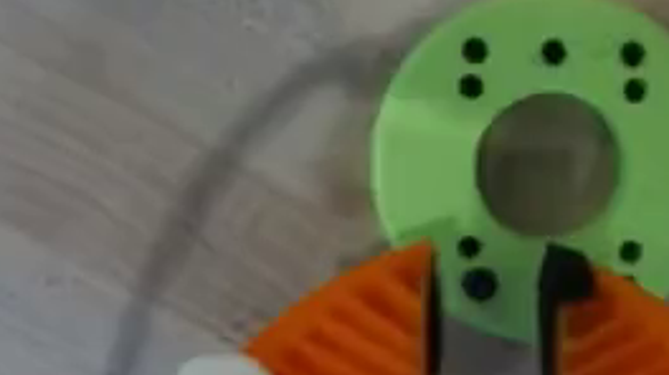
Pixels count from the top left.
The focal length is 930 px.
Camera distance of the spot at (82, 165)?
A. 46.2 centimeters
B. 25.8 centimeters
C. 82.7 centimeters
B
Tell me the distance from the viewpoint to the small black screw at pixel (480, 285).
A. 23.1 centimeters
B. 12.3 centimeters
A
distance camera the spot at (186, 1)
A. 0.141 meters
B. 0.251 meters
B
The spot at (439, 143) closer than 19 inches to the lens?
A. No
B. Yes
B
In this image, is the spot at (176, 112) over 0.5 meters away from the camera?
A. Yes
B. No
B
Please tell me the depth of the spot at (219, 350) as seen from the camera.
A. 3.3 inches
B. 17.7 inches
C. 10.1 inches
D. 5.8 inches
C
